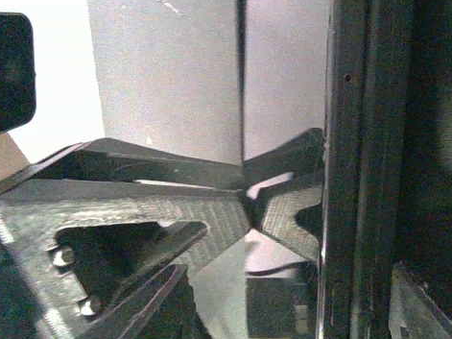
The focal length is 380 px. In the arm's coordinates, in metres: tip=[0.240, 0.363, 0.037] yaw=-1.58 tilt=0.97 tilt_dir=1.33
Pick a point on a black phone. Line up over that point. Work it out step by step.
Black phone: at (5, 35)
Going straight down, the gripper lands at: (373, 247)
Gap right in the picture: about -0.103 m
Gap up in the picture: about 0.065 m
Picture right, in the arm's axes = (cos(yaw), sin(yaw)) = (cos(-1.58), sin(-1.58)) = (-0.009, -1.000)
Picture up, in the arm's axes = (-sin(yaw), cos(yaw)) = (1.000, -0.009)
Move = gap right * picture right + gap up * picture up = -0.103 * (-0.009, -1.000) + 0.065 * (1.000, -0.009) = (0.066, 0.102) m
Goal = tip + move = (0.240, 0.363) + (0.066, 0.102) = (0.306, 0.465) m
Length of the move = sqrt(0.066^2 + 0.102^2) = 0.121 m
Lined up before moving (within 0.02 m)? 0.121 >= 0.02, so no
